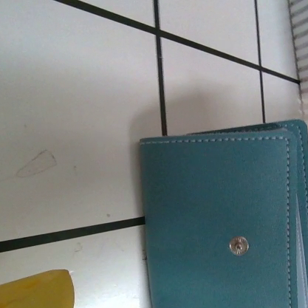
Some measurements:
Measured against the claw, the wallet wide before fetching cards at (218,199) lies right.
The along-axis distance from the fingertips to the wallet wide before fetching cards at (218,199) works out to 45 millimetres.
